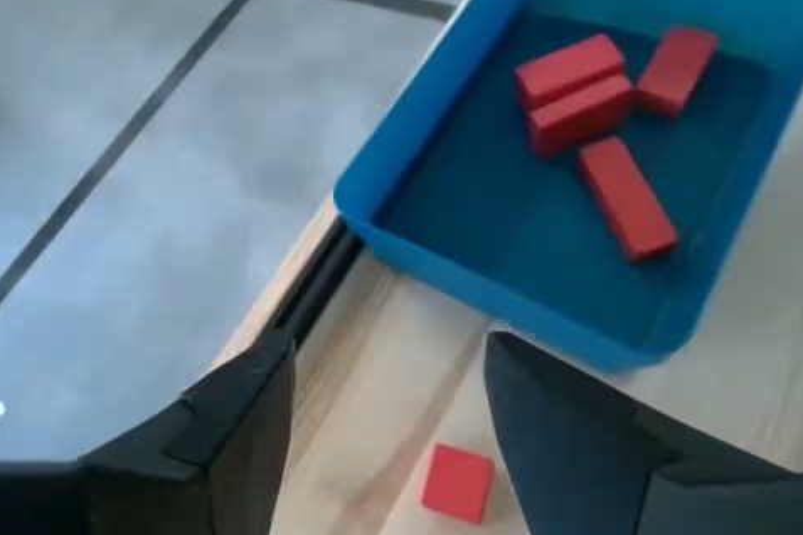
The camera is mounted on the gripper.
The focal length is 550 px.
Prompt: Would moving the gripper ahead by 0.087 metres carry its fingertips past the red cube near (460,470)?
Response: Nope.

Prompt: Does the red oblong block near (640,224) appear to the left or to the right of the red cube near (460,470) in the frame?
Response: Right.

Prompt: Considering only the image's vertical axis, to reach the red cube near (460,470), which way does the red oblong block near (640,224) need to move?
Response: Down.

